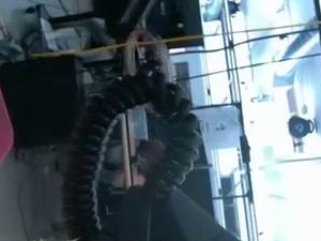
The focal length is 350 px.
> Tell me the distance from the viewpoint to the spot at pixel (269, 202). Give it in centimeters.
Looks like 399.2 centimeters.
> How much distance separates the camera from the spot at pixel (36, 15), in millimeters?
The camera is 3363 millimeters from the spot at pixel (36, 15).
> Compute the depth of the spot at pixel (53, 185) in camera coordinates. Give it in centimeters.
That's 324.1 centimeters.
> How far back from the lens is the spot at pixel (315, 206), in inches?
147.2 inches, roughly.
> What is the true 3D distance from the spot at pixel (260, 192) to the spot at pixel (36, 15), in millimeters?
It comes to 3039 millimeters.
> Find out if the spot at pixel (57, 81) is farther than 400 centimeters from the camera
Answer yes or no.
no
